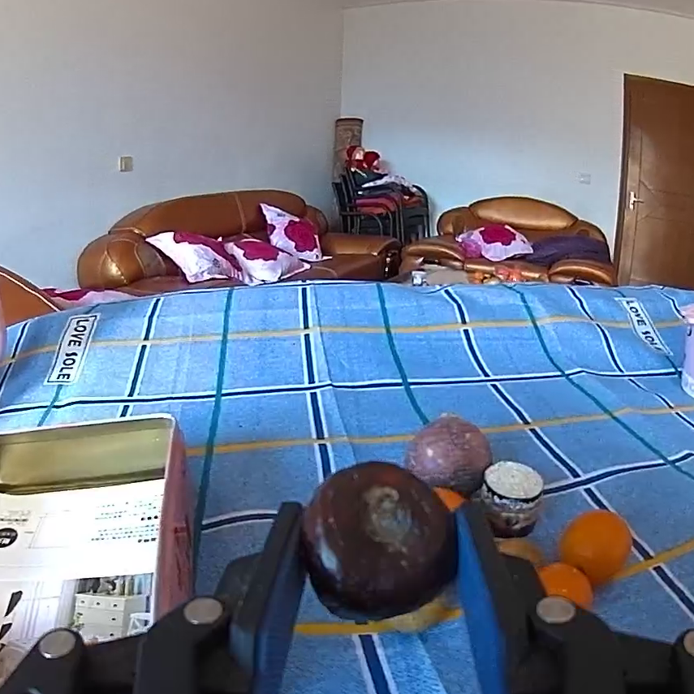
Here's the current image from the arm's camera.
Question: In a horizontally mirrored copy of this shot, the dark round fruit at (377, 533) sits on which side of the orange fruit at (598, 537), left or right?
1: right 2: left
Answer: 1

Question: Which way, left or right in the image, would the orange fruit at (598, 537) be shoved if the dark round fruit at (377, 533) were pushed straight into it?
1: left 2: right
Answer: 2

